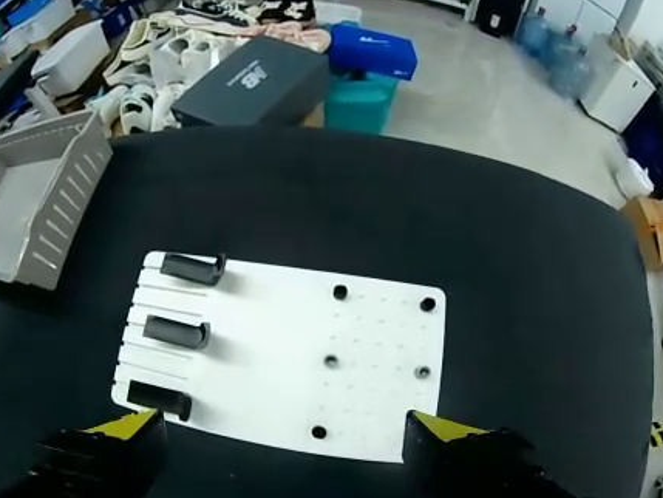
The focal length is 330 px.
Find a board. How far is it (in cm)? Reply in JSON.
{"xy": [282, 371], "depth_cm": 27.1}
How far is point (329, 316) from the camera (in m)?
0.282
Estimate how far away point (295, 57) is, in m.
0.594
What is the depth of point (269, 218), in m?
0.327
